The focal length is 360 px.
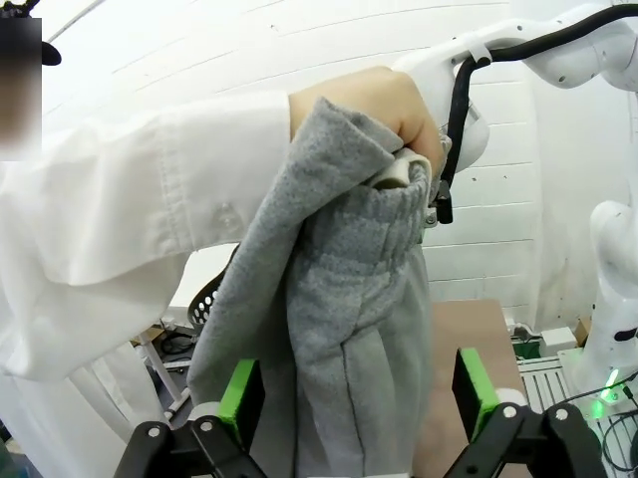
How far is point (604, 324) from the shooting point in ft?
1.689

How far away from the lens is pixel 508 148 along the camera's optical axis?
140.3cm

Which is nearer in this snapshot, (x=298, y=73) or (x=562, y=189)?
(x=562, y=189)

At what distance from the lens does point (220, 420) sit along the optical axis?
0.094m

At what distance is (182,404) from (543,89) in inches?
95.47

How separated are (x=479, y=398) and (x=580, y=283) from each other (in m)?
1.825

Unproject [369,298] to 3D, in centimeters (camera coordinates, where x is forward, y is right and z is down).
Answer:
(12.7, 1.9, 2.0)

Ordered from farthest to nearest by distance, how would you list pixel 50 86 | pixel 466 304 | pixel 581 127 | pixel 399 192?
pixel 50 86 → pixel 581 127 → pixel 466 304 → pixel 399 192

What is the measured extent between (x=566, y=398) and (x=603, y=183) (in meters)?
1.208

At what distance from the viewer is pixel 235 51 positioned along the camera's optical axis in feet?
5.302

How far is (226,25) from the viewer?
1.571 metres

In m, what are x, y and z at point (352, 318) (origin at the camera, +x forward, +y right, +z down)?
(0.125, 0.012, 0.026)

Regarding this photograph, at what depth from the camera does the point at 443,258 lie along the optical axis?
5.517 ft

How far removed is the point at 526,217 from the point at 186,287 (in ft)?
4.803

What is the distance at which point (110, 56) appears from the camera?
1.722m

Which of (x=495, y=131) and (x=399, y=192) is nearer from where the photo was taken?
(x=399, y=192)

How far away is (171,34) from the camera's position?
1.623 m

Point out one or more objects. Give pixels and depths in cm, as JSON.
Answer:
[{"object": "grey fabric", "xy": [349, 340], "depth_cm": 12.7}]
